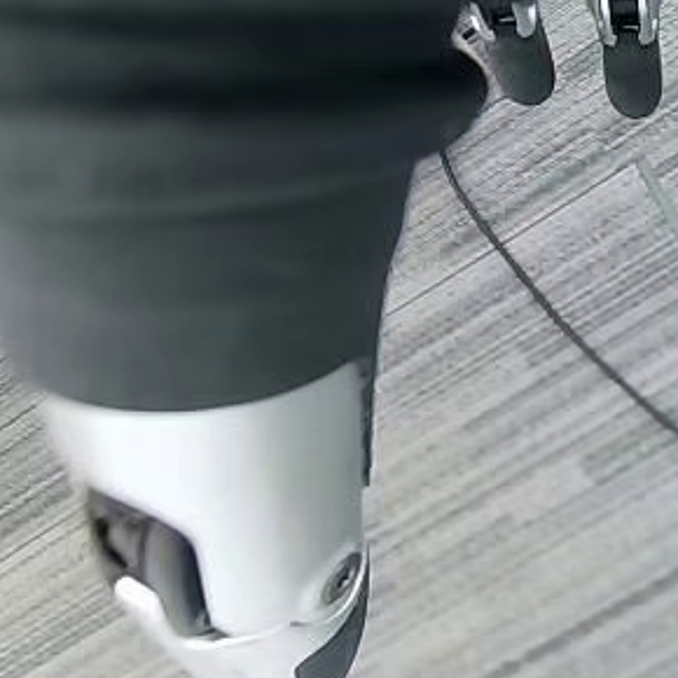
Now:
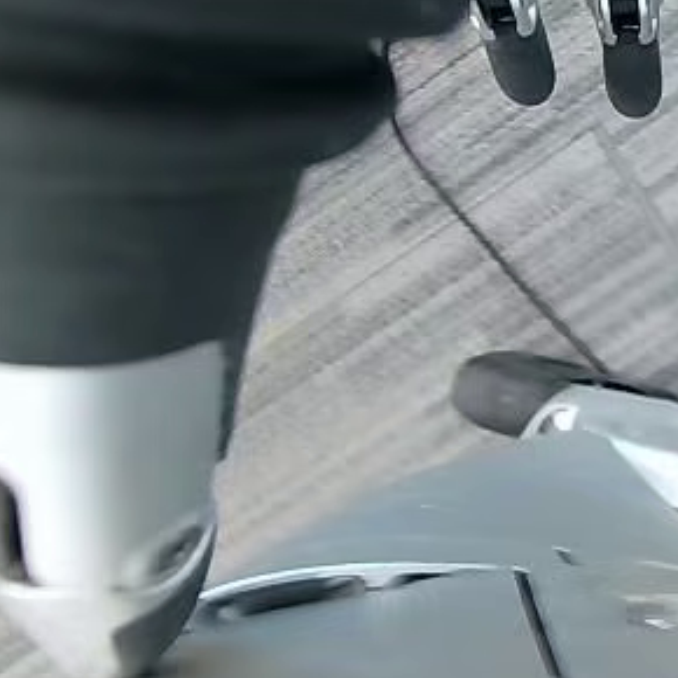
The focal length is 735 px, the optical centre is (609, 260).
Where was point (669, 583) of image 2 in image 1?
moved
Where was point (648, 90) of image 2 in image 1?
on the gripper
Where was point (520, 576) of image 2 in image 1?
moved
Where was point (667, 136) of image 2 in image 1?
out of view
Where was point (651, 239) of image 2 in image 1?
out of view
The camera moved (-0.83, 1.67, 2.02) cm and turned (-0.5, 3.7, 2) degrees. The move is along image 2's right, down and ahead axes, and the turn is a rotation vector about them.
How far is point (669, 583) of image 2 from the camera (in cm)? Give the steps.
Same point in image 1: it moved, so can't triangulate
Depth by eye ≈ 17.0 cm
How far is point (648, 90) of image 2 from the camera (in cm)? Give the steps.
Same point in image 1: it moves with the camera, so can't triangulate
Depth by eye ≈ 20.3 cm
